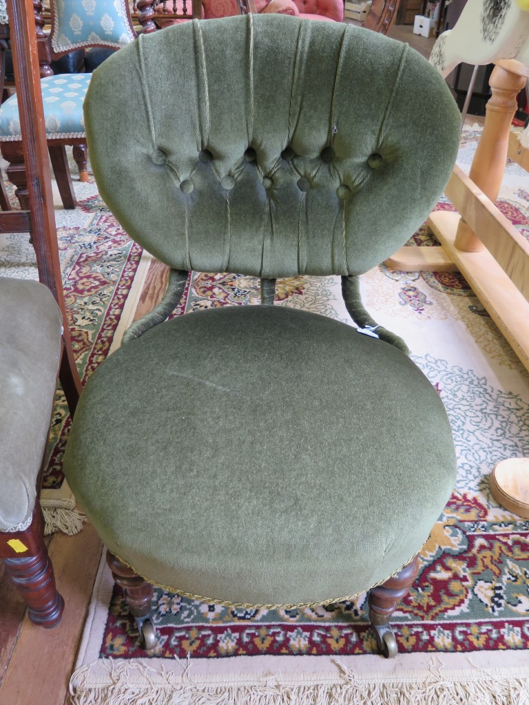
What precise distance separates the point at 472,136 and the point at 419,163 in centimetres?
226

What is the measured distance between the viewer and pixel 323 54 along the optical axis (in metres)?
0.70

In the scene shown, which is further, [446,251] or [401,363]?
[446,251]

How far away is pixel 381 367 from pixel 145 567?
391 millimetres

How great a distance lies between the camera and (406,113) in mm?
700

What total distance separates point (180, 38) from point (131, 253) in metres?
1.13

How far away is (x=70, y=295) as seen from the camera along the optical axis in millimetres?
1574

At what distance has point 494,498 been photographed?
1.02m

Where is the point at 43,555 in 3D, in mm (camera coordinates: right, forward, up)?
(-301, 716, -275)

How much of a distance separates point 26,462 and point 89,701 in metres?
0.37

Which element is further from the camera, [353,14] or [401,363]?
[353,14]

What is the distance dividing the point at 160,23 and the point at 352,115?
99.8 inches

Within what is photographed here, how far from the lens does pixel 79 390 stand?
40.0 inches

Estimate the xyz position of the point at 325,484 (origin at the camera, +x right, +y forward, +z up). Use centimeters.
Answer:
(7, 57, -14)

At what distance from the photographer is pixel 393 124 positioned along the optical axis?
0.71 metres

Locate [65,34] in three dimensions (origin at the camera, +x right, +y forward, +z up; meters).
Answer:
(-0.68, 1.79, 1.08)

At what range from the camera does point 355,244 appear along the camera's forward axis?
0.79 meters

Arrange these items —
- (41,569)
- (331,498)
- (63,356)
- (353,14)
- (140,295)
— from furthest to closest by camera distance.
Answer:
1. (353,14)
2. (140,295)
3. (63,356)
4. (41,569)
5. (331,498)

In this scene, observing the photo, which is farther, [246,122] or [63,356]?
[63,356]

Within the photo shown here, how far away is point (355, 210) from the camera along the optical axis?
2.53 feet

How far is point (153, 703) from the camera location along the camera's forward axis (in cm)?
73

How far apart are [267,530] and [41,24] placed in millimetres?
2107

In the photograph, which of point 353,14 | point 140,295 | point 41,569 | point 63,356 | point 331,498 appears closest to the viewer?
point 331,498
